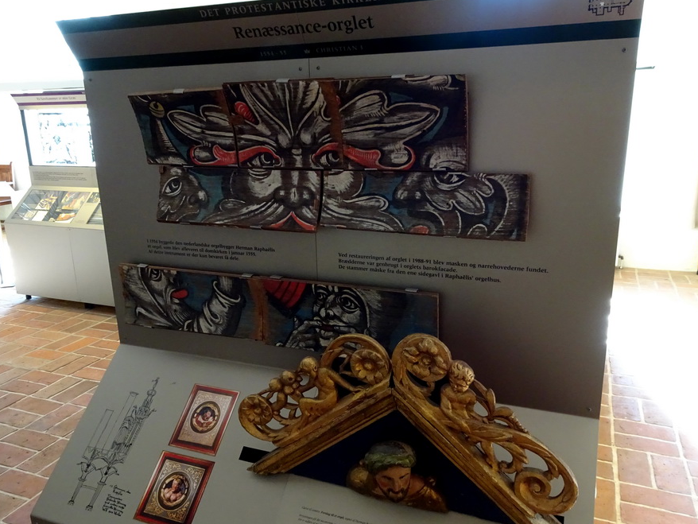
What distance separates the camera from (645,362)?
408 cm

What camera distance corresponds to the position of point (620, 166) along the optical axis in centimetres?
120

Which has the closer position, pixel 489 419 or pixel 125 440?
pixel 489 419

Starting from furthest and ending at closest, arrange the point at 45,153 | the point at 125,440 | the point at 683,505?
the point at 45,153 > the point at 683,505 > the point at 125,440

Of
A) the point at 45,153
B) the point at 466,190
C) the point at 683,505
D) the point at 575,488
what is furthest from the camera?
the point at 45,153

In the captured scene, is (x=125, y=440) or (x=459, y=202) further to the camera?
(x=125, y=440)

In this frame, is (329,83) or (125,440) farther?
(125,440)

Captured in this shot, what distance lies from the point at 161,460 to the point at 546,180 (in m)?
1.31

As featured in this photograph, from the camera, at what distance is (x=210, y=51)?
1.52 m

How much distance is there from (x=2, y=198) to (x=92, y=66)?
668 centimetres

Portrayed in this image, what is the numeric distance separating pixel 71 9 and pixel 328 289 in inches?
380

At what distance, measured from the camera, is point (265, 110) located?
145cm

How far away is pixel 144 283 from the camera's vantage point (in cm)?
174

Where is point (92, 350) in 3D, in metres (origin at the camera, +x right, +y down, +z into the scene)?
(-2.12, 0.73, 4.45)

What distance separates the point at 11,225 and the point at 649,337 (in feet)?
20.1

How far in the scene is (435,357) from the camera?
3.76 ft

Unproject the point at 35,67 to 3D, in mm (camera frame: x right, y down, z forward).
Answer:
(-5719, -3532, 9961)

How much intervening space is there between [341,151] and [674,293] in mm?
5605

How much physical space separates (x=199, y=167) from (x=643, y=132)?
21.3 ft

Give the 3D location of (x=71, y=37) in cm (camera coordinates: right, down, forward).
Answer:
(-83, -67, 163)

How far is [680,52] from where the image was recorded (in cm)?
635

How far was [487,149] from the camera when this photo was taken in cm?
129

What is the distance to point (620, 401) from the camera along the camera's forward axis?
353 cm
